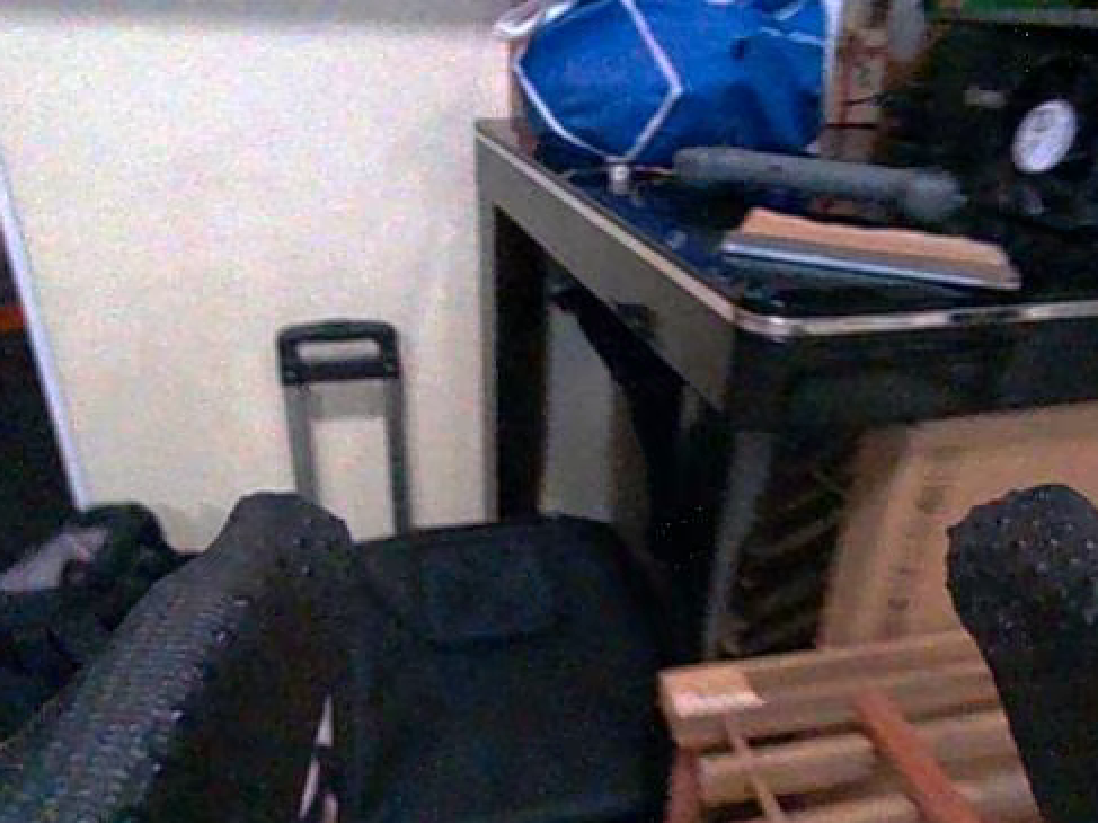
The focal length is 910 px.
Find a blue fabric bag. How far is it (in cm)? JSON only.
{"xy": [673, 41], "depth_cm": 75.6}
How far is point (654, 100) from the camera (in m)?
0.743
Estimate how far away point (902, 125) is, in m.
1.008
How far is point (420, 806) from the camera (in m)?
0.741
